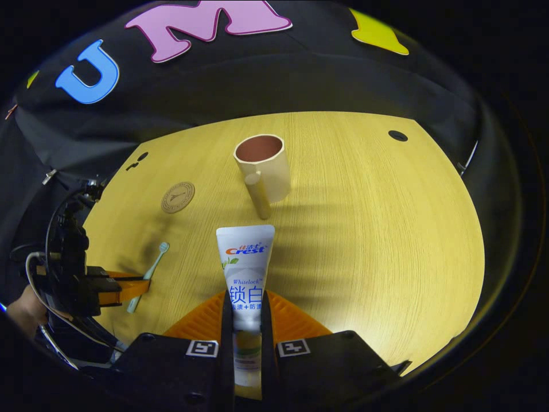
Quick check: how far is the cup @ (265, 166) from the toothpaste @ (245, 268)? About 17.5 cm apart.
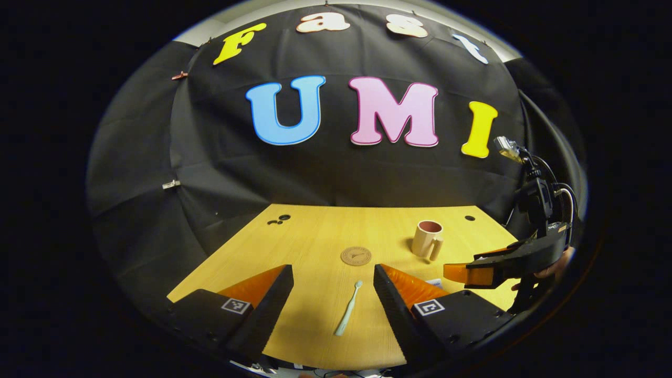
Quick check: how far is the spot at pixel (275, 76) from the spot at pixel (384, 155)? About 59.0 cm apart.
